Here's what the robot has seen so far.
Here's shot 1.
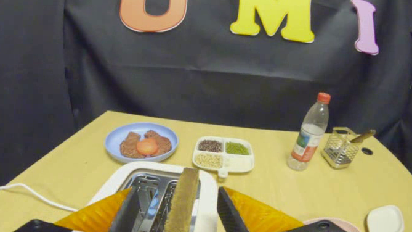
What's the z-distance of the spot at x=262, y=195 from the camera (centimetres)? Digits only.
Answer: 38.9
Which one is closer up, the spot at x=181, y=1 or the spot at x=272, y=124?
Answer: spot at x=181, y=1
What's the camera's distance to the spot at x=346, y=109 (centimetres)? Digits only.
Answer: 77.8
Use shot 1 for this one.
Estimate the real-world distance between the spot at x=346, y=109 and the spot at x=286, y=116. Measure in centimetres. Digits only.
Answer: 34.1
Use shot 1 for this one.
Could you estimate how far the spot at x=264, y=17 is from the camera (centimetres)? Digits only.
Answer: 64.9
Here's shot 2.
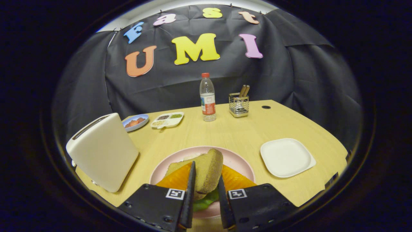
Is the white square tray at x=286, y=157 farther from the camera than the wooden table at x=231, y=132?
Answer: nope
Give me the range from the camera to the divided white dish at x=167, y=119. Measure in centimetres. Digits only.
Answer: 50.1
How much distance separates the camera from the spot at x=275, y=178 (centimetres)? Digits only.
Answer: 14.9
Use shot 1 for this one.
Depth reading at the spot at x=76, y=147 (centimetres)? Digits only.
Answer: 45.7
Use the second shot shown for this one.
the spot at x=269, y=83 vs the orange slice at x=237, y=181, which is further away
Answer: spot at x=269, y=83
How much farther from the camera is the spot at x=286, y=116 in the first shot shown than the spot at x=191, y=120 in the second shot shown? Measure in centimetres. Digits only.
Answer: 29.3
